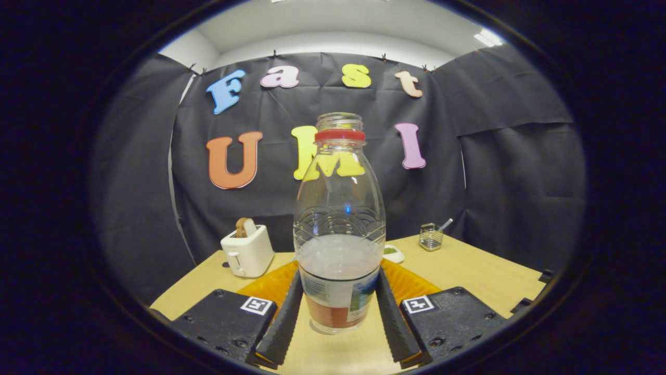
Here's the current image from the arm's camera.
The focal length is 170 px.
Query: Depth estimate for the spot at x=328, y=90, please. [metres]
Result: 0.818 metres
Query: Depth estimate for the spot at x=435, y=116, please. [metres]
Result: 0.921 metres
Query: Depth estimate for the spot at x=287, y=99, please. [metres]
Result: 0.771 metres
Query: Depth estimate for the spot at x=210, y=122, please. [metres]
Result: 0.673 metres
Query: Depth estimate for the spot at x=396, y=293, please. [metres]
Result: 0.085 metres
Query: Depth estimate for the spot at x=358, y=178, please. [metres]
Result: 0.100 metres
